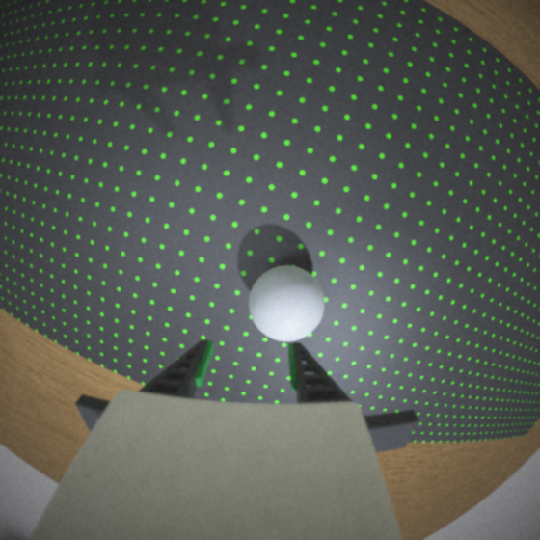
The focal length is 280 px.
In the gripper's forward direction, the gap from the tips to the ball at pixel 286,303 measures 82mm.
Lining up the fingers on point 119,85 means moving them 148mm left and 192mm up.
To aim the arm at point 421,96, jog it 158mm right and 175mm up.
